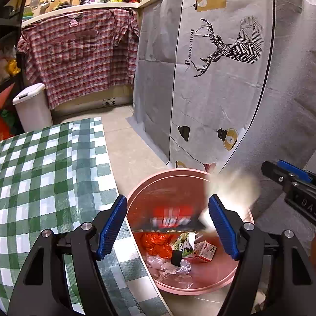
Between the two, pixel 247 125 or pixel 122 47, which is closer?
pixel 247 125

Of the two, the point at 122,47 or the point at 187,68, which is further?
the point at 122,47

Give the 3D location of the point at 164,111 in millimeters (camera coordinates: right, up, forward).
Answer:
(26, 198, 608)

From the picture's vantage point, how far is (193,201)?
0.357 meters

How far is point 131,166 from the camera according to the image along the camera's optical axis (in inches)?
27.48

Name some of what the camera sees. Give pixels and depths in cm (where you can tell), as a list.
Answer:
- green checked cloth (34, 182)
- panda carton (187, 245): 36.4 cm
- pink round bin (217, 284)
- plaid shirt (78, 53): 66.8 cm
- blurred red-and-black wrapper (171, 218)
- white lidded bin (32, 109)

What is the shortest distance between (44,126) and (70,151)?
0.684m

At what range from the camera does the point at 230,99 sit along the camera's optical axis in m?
0.313

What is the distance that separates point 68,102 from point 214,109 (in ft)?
3.278

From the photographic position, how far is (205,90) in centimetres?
37.0

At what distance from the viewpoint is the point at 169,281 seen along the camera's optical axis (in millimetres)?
315

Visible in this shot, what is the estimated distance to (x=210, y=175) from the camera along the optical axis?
0.310 meters

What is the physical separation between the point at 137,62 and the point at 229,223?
0.986 metres

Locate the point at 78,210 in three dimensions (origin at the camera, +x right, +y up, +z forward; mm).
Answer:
(-119, -78, 190)

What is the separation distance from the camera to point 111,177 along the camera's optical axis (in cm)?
24.5

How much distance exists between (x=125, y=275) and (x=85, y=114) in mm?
1119

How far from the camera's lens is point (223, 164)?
370 millimetres

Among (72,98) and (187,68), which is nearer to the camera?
(187,68)
